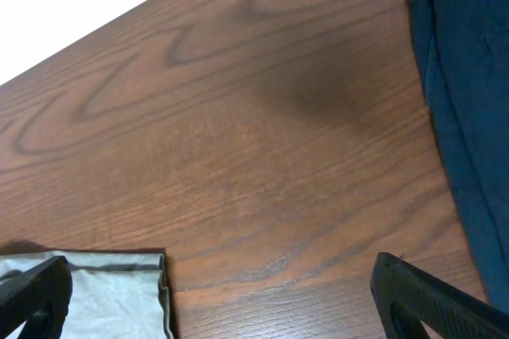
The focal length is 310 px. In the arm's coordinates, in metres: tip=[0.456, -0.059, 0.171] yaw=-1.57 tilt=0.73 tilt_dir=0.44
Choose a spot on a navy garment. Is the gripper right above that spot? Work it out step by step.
Navy garment: at (467, 31)
Where the gripper would land: (293, 253)
Gap right in the picture ~ 0.140 m
Gap up in the picture ~ 0.169 m
Picture right, in the arm's axes = (cos(yaw), sin(yaw)) = (cos(-1.57), sin(-1.57)) = (0.001, -1.000)
Picture up, in the arm's axes = (-sin(yaw), cos(yaw)) = (1.000, 0.001)
Move = gap right * picture right + gap up * picture up = 0.140 * (0.001, -1.000) + 0.169 * (1.000, 0.001) = (0.169, -0.140) m
New position = tip + move = (0.456, -0.059) + (0.169, -0.140) = (0.625, -0.199) m
Length of the move = sqrt(0.169**2 + (-0.140)**2) = 0.219 m
Lined up (within 0.02 m)? 0.219 >= 0.02, so no
